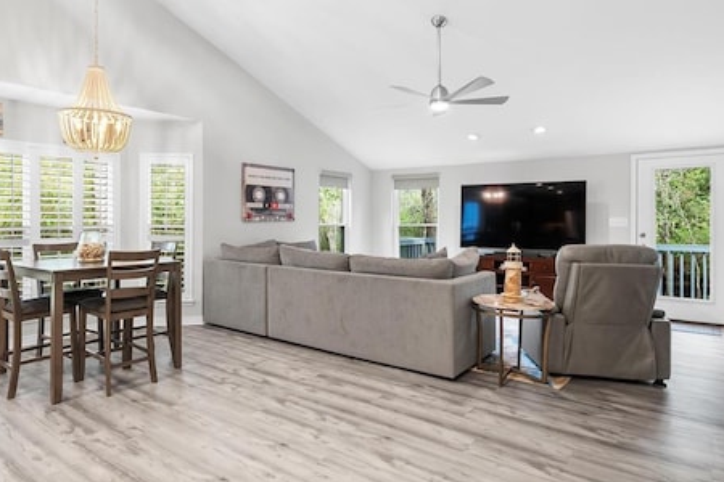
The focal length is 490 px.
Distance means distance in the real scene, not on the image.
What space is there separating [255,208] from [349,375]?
9.67 feet

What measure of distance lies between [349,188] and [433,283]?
4.32 meters

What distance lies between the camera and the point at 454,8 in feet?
13.8

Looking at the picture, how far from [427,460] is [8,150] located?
4388 millimetres

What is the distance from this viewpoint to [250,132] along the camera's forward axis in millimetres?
6050

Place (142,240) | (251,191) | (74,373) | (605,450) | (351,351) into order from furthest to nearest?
(251,191), (142,240), (351,351), (74,373), (605,450)

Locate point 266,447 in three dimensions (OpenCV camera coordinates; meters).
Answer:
(-0.53, 1.11, 2.67)

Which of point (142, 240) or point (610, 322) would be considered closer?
point (610, 322)

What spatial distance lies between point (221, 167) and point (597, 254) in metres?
4.00

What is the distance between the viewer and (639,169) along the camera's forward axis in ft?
21.2

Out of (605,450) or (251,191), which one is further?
(251,191)

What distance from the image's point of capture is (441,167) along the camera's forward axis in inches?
309

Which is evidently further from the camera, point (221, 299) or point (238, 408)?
point (221, 299)

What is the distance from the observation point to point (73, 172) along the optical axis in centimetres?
462

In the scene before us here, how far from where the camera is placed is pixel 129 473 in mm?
2314

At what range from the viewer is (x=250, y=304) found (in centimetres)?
502

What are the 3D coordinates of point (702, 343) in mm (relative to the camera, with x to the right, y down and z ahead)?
(3295, 984, 5306)

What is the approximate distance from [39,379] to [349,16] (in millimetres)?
4080

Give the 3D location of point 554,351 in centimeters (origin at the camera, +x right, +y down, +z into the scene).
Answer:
(145, 84, 402)

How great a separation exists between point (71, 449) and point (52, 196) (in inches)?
115

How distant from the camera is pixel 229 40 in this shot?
17.8 feet

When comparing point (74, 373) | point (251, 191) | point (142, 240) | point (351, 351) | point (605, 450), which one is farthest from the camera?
point (251, 191)

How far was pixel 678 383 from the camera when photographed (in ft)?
13.2
